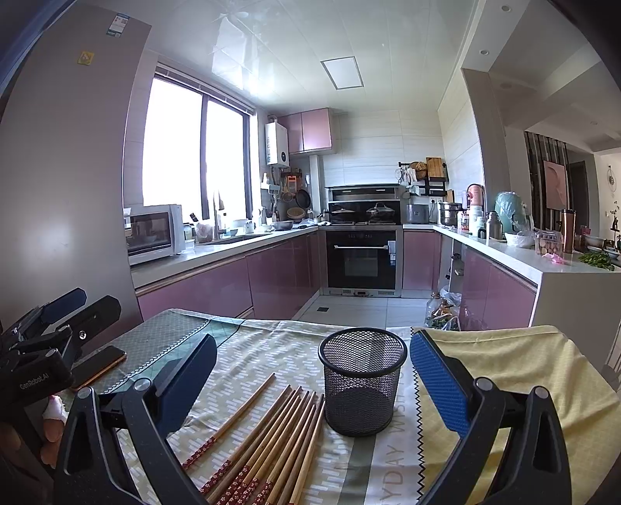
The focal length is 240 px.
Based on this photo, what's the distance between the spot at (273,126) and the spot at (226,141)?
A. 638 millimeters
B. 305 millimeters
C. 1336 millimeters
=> A
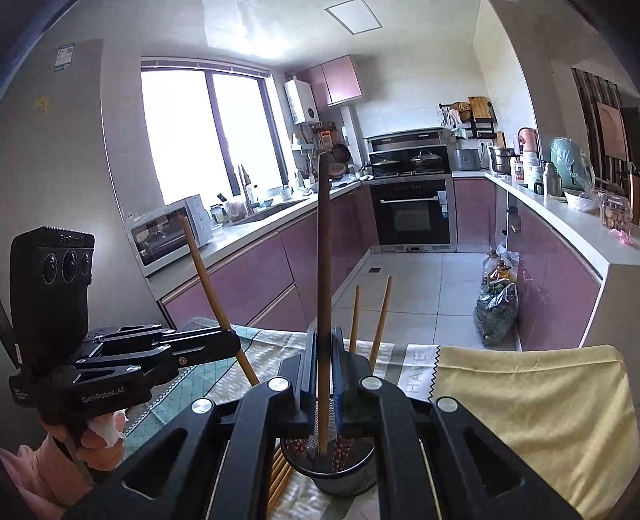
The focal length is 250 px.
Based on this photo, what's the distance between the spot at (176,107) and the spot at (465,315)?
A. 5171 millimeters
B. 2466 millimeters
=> B
